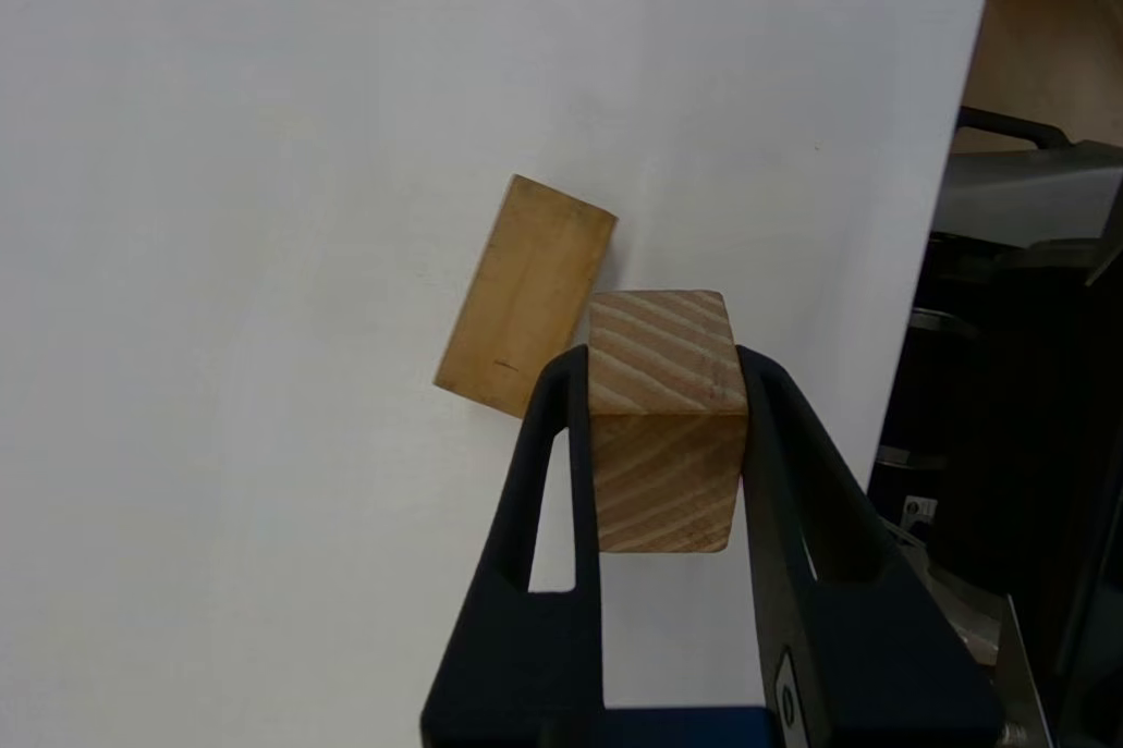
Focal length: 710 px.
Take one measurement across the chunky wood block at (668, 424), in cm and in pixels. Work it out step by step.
Physical span ≈ 4.9 cm
Opposite edges: (665, 291), (672, 552)
Apparent span = sqrt((672 - 665)^2 + (552 - 291)^2) = 261 px
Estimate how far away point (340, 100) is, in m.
0.215
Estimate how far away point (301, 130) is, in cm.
21.2
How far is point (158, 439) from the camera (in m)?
0.218
